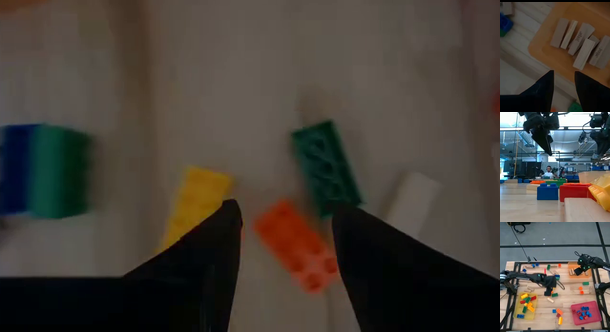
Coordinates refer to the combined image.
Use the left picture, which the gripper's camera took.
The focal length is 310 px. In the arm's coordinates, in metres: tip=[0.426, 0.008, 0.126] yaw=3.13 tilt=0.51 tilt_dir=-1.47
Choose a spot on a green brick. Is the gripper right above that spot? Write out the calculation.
Green brick: pixel (328, 168)
Where the gripper would land: (287, 214)
Gap right in the image ≈ 0.029 m
Gap up in the image ≈ 0.032 m
Image right, in the arm's axes = (cos(yaw), sin(yaw)) = (cos(3.13), sin(3.13)) = (-1.000, 0.012)
Image up, in the arm's axes = (-sin(yaw), cos(yaw)) = (-0.012, -1.000)
Move = gap right × image right + gap up × image up = 0.029 × (-1.000, 0.012) + 0.032 × (-0.012, -1.000) = (-0.029, -0.032) m
Goal = tip + move = (0.426, 0.008) + (-0.029, -0.032) = (0.397, -0.024) m
Length of the move = √((-0.029)² + (-0.032)²) = 0.043 m
Lined up (within 0.02 m)? 0.043 ≥ 0.02, so no
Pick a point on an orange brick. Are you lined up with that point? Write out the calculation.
Orange brick: pixel (296, 245)
Where the gripper would land: (287, 214)
Gap right in the image ≈ 0.005 m
Gap up in the image ≈ -0.021 m
Image right, in the arm's axes = (cos(yaw), sin(yaw)) = (cos(3.13), sin(3.13)) = (-1.000, 0.012)
Image up, in the arm's axes = (-sin(yaw), cos(yaw)) = (-0.012, -1.000)
Move = gap right × image right + gap up × image up = 0.005 × (-1.000, 0.012) + (-0.021) × (-0.012, -1.000) = (-0.005, 0.021) m
Goal = tip + move = (0.426, 0.008) + (-0.005, 0.021) = (0.421, 0.029) m
Length of the move = √((-0.005)² + 0.021²) = 0.022 m
Lined up (within 0.02 m)? 0.022 ≥ 0.02, so no
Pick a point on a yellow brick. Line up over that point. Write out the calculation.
Yellow brick: pixel (197, 203)
Where the gripper would land: (287, 214)
Gap right in the image ≈ -0.062 m
Gap up in the image ≈ 0.007 m
Image right, in the arm's axes = (cos(yaw), sin(yaw)) = (cos(3.13), sin(3.13)) = (-1.000, 0.012)
Image up, in the arm's axes = (-sin(yaw), cos(yaw)) = (-0.012, -1.000)
Move = gap right × image right + gap up × image up = -0.062 × (-1.000, 0.012) + 0.007 × (-0.012, -1.000) = (0.062, -0.008) m
Goal = tip + move = (0.426, 0.008) + (0.062, -0.008) = (0.488, 0.000) m
Length of the move = √(0.062² + (-0.008)²) = 0.063 m
Already lined up (within 0.02 m)? 0.063 ≥ 0.02, so no
